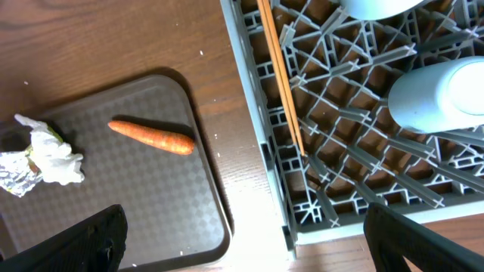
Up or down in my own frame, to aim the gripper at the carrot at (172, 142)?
Down.
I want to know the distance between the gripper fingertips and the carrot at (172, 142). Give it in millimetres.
272 millimetres.
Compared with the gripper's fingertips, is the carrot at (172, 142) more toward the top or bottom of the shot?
Top.
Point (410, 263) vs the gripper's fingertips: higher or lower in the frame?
Lower.
